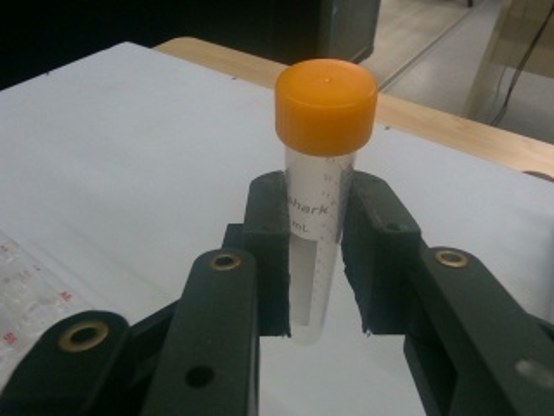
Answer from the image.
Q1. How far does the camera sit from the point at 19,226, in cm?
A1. It's 29.0 cm away.

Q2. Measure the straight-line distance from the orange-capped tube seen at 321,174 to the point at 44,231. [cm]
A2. About 28.2 cm, straight-line.

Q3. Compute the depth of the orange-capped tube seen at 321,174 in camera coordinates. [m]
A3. Around 0.073 m.

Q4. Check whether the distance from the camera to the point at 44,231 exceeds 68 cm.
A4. no

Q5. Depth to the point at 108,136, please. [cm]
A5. 37.6 cm or so.

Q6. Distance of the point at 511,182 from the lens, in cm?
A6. I'd estimate 32.1 cm.

